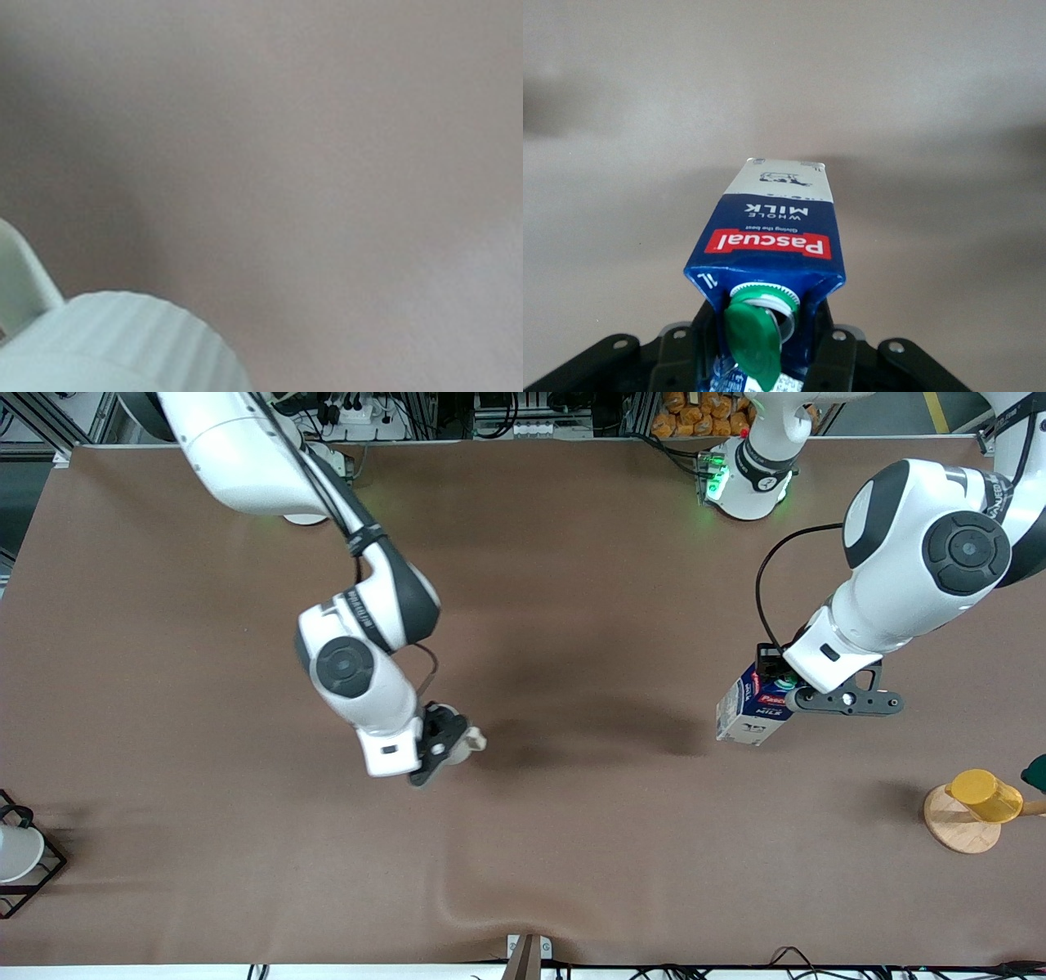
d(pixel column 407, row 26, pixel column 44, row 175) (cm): 14.6
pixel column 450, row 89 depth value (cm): 28.9
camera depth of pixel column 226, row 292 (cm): 29.1
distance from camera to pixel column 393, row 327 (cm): 28.7
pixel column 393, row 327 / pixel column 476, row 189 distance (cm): 6.1
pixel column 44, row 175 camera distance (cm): 29.4
